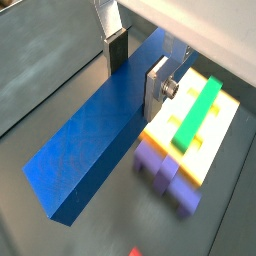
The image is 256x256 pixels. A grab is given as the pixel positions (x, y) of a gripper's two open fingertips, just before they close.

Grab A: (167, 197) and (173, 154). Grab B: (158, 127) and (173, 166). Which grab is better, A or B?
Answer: A

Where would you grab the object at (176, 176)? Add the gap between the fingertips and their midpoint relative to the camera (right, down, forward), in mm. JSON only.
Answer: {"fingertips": [[149, 176], [183, 172]], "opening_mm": 75, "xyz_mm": [90, 76, 339]}

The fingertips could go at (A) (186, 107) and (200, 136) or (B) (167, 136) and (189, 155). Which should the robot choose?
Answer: A

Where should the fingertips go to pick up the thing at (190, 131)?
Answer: [[187, 107], [207, 123]]

